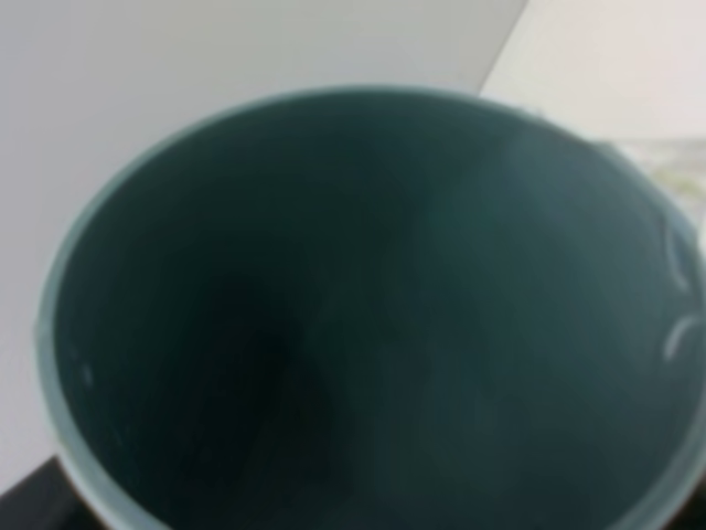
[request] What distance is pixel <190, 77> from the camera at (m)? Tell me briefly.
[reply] Looks like 0.337 m.
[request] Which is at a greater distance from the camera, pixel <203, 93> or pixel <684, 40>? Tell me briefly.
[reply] Pixel <203, 93>, by depth.
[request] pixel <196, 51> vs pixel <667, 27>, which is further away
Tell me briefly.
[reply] The farther one is pixel <196, 51>.
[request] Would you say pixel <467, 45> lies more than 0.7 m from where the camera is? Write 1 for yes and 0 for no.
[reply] 0
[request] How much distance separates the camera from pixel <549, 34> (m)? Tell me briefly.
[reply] Depth: 0.303 m.
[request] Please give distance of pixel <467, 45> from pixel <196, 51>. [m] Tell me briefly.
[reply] I'd say 0.143 m.
